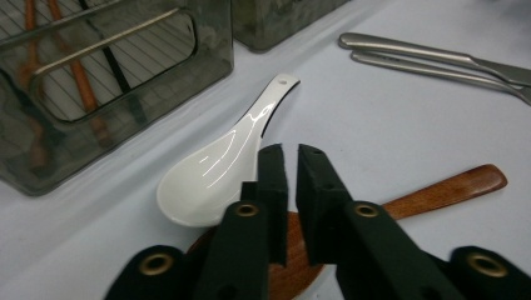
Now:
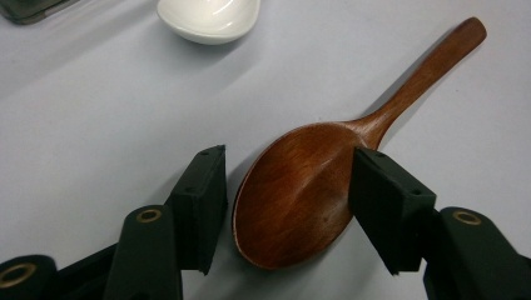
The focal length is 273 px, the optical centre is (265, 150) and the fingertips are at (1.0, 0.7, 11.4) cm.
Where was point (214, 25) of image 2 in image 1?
[213, 202]
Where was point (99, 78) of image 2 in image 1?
[97, 255]
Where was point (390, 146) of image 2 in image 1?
out of view
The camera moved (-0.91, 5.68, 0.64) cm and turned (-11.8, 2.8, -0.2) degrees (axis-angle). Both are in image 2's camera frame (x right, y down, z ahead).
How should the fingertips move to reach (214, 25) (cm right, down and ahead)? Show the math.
Same point in image 1: (213, 202)
Lens distortion: small
Corrected for the turn = (213, 202) rotated by (11.8, -2.8, 0.2) degrees = (200, 145)
Disparity in y = 145 - 25 = 120 px
Pixels from centre = 145 - 150 = -5 px
Depth = (focal length * move down - pixels from centre * move ahead) / disparity = (273 * 5.68 - (-5) * 0.64) / 120 = (1550.64 - (-3.2)) / 120 = 1553.84 / 120 = 12.9 cm
Right of the camera = (x - centre x) * depth / focal length = (214 - 265) * 12.9 / 273 = -2.4 cm
Down from the camera = (y - centre y) * depth / focal length = (25 - 150) * 12.9 / 273 = -5.9 cm
Offset = (right, down, depth) - fingertips = (-2.4, -5.9, 12.9) - (1.0, 0.7, 11.4) = (-3.4, -6.6, 1.5) cm
Between the fingers? no
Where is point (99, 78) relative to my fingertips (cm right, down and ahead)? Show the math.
Same point in image 1: (97, 255)
Lens distortion: small
Corrected for the turn = (97, 255) rotated by (11.8, -2.8, 0.2) degrees = (88, 196)
Disparity in y = 196 - 78 = 118 px
Pixels from centre = 196 - 150 = 46 px
Depth = (focal length * move down - pixels from centre * move ahead) / disparity = (273 * 5.68 - 46 * 0.64) / 118 = (1550.64 - 29.44) / 118 = 1521.2 / 118 = 12.9 cm
Right of the camera = (x - centre x) * depth / focal length = (99 - 265) * 12.9 / 273 = -7.8 cm
Down from the camera = (y - centre y) * depth / focal length = (78 - 150) * 12.9 / 273 = -3.4 cm
Offset = (right, down, depth) - fingertips = (-7.8, -3.4, 12.9) - (1.0, 0.7, 11.4) = (-8.8, -4.1, 1.5) cm
Between the fingers? no
